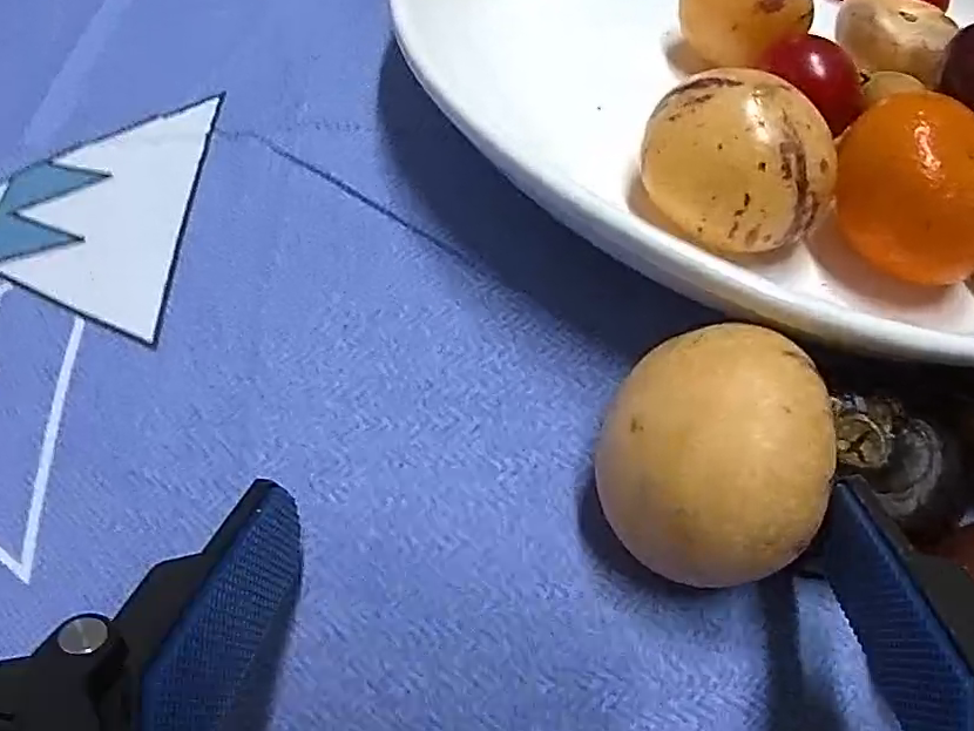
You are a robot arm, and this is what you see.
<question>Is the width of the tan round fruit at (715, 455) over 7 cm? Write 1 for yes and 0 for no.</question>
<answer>0</answer>
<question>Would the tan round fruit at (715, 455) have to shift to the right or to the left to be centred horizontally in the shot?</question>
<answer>left</answer>
